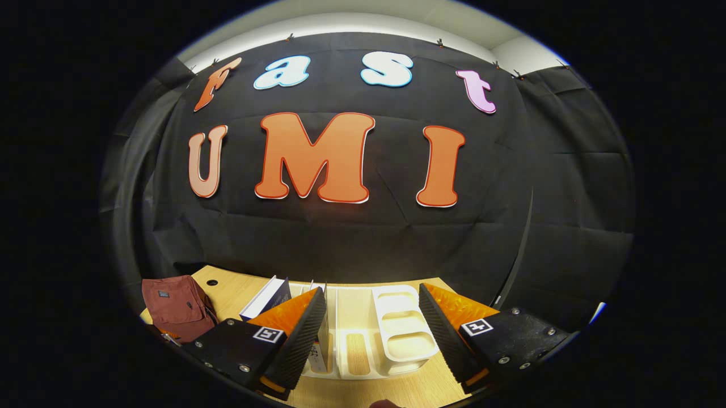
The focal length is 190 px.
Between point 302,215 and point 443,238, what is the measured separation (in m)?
0.487

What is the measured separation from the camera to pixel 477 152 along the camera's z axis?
0.520m

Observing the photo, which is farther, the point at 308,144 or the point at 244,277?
the point at 244,277

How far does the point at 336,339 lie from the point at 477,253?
2.070ft

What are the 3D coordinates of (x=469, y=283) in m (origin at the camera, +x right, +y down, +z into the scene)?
(0.478, 0.384, 0.654)

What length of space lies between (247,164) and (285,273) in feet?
1.513

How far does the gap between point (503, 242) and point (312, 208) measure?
0.795 meters

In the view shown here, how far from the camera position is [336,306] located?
1.144 ft

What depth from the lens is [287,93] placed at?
17.94 inches

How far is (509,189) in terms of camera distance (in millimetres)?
563

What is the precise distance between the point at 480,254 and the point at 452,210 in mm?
286

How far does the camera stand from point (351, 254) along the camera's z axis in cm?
58.7

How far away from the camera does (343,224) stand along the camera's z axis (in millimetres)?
545

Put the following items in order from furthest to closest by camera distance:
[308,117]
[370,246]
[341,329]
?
[370,246] → [308,117] → [341,329]

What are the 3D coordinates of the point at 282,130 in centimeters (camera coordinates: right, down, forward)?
(-24.9, -26.9, 46.0)

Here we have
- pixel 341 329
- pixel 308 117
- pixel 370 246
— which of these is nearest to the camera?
pixel 341 329

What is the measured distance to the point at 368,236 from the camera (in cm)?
56.6

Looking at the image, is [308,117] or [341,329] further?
[308,117]

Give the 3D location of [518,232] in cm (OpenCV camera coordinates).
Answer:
(71.8, 12.8, 60.7)

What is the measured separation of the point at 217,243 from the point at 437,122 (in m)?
0.933

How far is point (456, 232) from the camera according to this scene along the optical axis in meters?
0.593

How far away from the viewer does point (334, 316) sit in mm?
353
